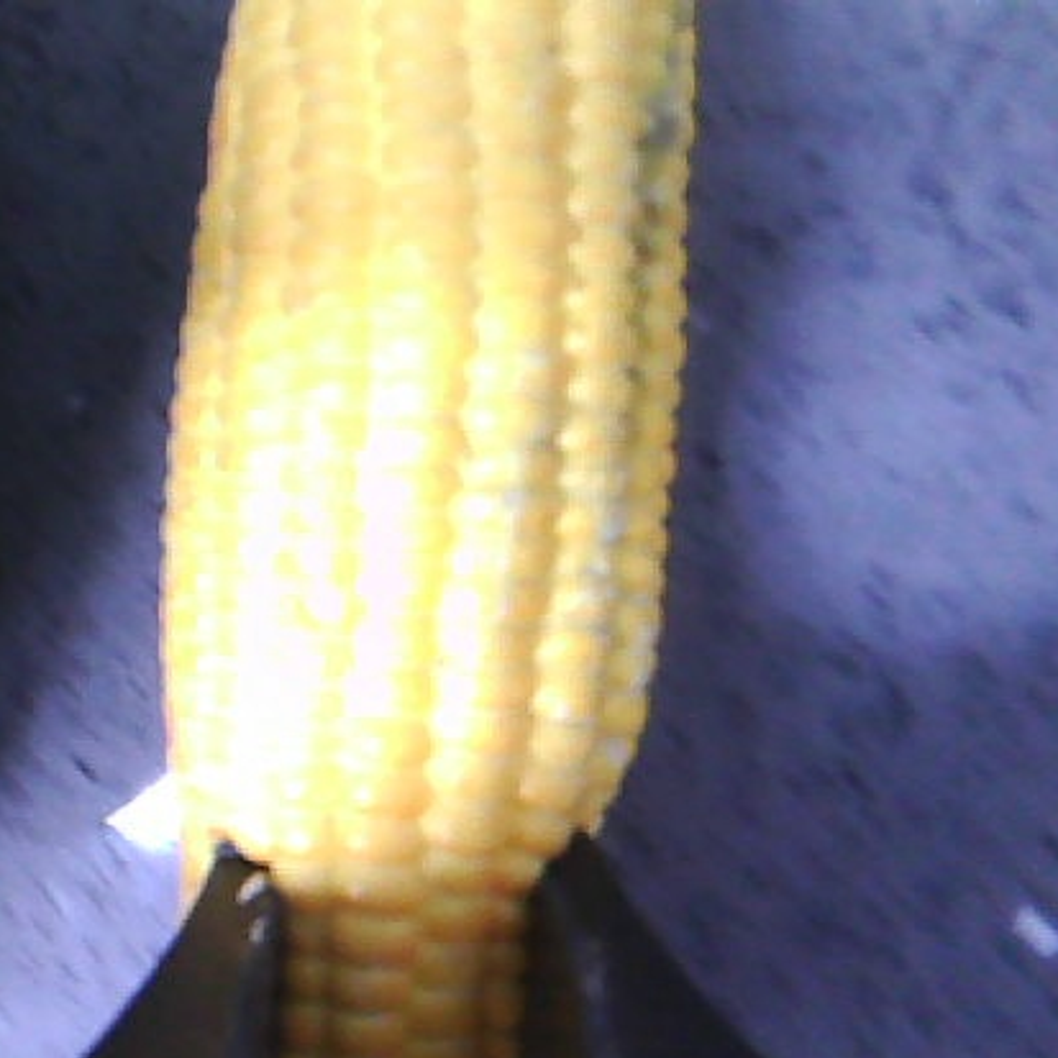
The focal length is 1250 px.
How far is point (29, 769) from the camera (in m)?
0.164
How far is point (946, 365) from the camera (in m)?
0.135
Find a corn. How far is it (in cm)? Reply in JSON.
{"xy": [421, 459], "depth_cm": 9.6}
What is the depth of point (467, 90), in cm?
9.7
